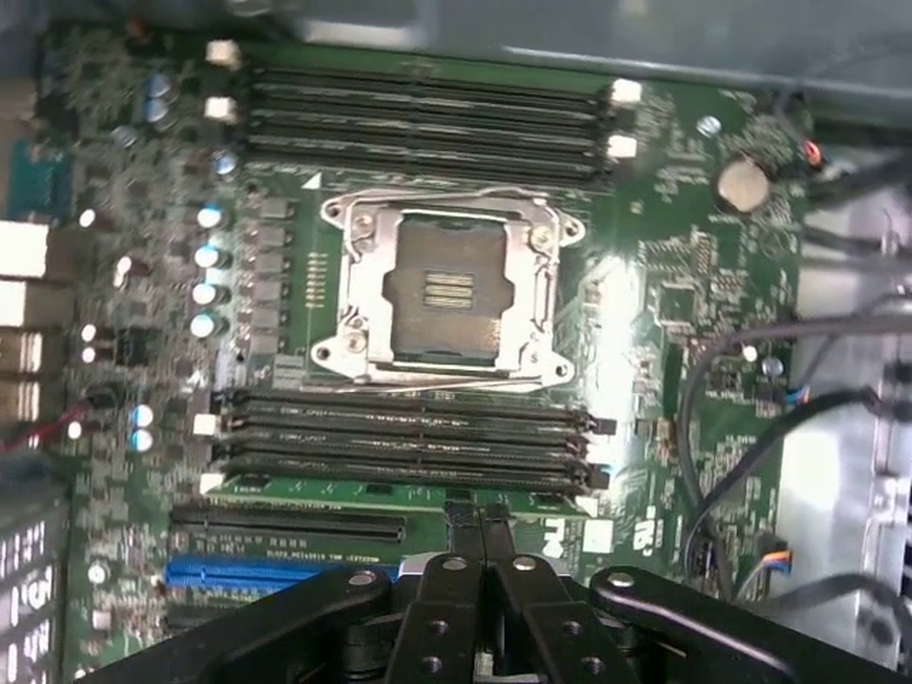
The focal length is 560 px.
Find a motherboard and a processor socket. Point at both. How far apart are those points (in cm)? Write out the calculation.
Motherboard: pixel (385, 292), depth ≈ 21.9 cm
Processor socket: pixel (448, 284), depth ≈ 22.1 cm
Difference across the image ≈ 2.5 cm
Depth difference = 22.1 - 21.9 = 0.2 cm
Total distance = √(difference across the image² + depth difference²) = √(2.5² + 0.2²) = 2.5 cm
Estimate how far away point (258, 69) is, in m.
0.21
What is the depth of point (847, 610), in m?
0.24
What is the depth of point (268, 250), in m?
0.22
